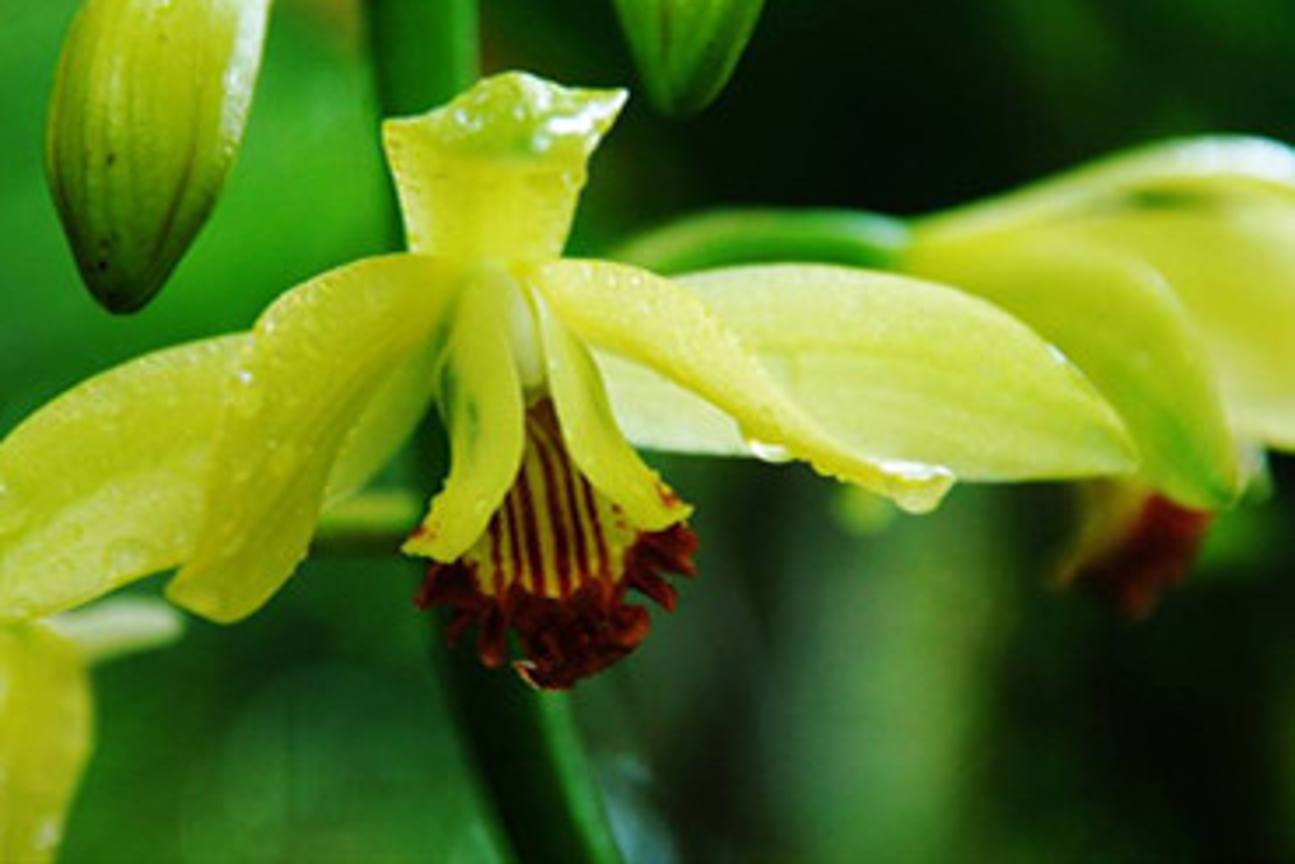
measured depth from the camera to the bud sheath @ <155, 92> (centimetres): 13.7
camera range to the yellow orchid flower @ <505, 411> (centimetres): 14.2
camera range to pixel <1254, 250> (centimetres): 16.8
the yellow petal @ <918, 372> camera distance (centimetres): 14.6
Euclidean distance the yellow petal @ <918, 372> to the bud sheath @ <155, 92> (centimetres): 3.8
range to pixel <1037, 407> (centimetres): 14.5
